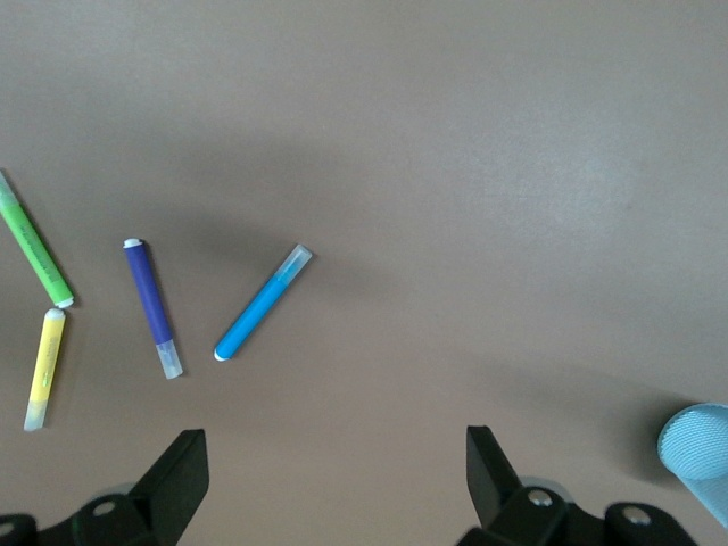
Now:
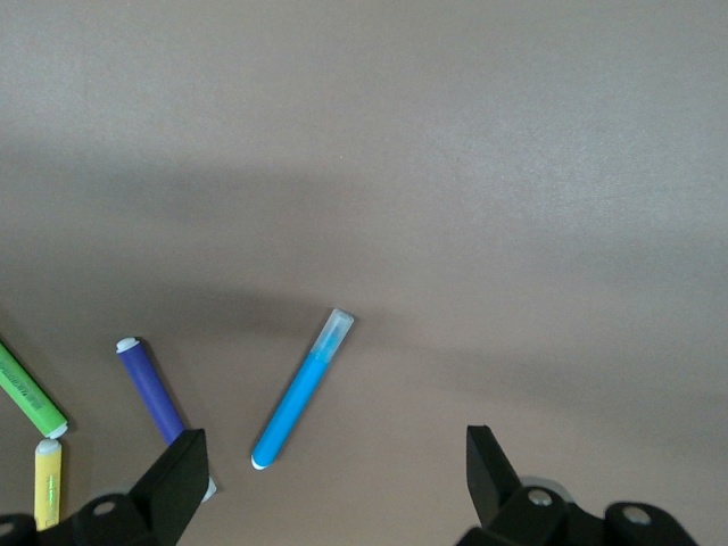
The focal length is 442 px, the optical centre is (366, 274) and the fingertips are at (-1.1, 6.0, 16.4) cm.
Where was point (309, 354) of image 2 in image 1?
[273, 275]
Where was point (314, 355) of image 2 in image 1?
[277, 277]
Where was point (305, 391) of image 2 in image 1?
[265, 304]
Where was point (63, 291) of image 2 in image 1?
[87, 191]
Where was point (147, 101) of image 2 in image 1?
[180, 54]
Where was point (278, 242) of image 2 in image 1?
[264, 184]
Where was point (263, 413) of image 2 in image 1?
[230, 317]
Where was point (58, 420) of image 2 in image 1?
[66, 294]
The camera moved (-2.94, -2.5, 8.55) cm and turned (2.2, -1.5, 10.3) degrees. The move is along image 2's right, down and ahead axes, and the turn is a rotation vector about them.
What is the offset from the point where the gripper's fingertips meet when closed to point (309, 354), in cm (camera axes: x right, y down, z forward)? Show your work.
Same point in image 1: (273, 275)
Lens distortion: small
Corrected for the turn = (273, 275) rotated by (-2.2, 1.5, -10.3) degrees = (288, 307)
Shift in y = 307 - 354 = -47 px
Pixels from centre = 307 - 274 = 33 px
Depth = (focal length * move down - pixels from centre * move ahead) / shift = (442 * (-2.5) - 33 * 8.55) / (-47) = (-1105 - 282.15) / (-47) = -1387.15 / (-47) = 29.5 cm
Right of the camera = (x - centre x) * depth / focal length = (309 - 366) * 29.5 / 442 = -3.8 cm
Down from the camera = (y - centre y) * depth / focal length = (354 - 274) * 29.5 / 442 = 5.3 cm
From the fingertips = (right, down, depth) - fingertips = (-3.8, 5.3, 29.5) - (-1.1, 6.0, 16.4) = (-2.7, -0.7, 13.1) cm
Between the fingers? no
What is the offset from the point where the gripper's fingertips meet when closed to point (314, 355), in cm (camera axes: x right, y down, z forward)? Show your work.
Same point in image 1: (277, 277)
Lens distortion: small
Corrected for the turn = (277, 277) rotated by (-2.2, 1.5, -10.3) degrees = (292, 309)
Shift in y = 309 - 355 = -46 px
Pixels from centre = 309 - 274 = 35 px
Depth = (focal length * move down - pixels from centre * move ahead) / shift = (442 * (-2.5) - 35 * 8.55) / (-46) = (-1105 - 299.25) / (-46) = -1404.25 / (-46) = 30.5 cm
Right of the camera = (x - centre x) * depth / focal length = (314 - 366) * 30.5 / 442 = -3.6 cm
Down from the camera = (y - centre y) * depth / focal length = (355 - 274) * 30.5 / 442 = 5.6 cm
From the fingertips = (right, down, depth) - fingertips = (-3.6, 5.6, 30.5) - (-1.1, 6.0, 16.4) = (-2.5, -0.4, 14.1) cm
Between the fingers? no
